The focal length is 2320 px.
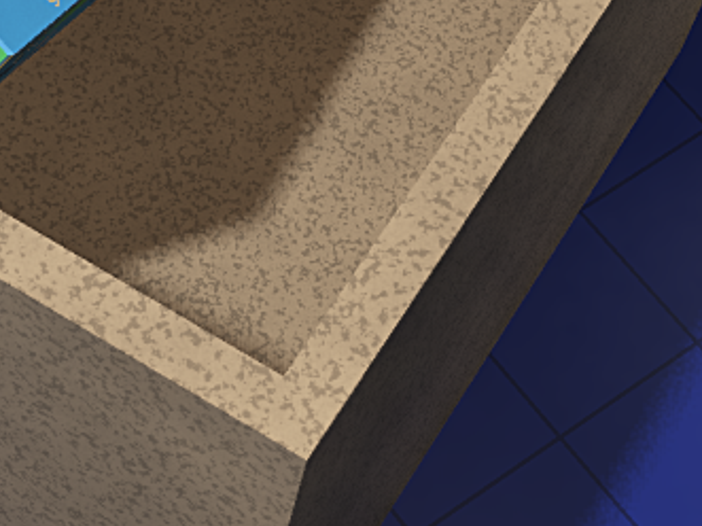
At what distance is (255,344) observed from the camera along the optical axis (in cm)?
70.3

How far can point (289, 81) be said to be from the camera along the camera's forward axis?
751 mm

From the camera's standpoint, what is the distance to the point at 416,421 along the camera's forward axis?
0.614 m

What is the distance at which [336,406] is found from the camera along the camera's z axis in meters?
0.454

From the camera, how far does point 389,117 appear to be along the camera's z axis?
75.0 cm
